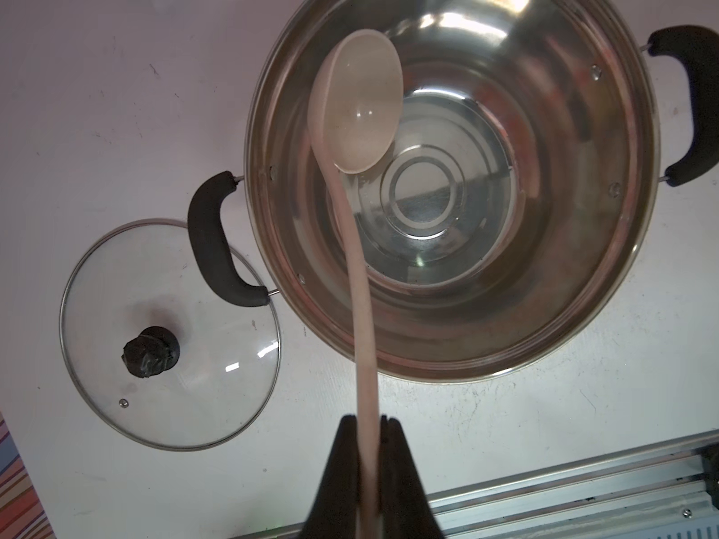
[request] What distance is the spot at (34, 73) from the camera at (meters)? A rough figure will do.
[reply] Approximately 0.32 m.
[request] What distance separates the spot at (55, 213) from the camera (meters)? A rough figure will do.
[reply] Approximately 0.34 m.
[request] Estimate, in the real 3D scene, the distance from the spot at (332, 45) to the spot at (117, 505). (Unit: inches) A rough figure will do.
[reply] Approximately 21 in.
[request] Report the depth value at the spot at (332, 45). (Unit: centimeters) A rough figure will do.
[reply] Approximately 20 cm.
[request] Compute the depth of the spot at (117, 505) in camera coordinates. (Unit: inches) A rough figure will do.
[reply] Approximately 15 in.
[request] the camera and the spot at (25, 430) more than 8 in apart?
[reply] Yes.
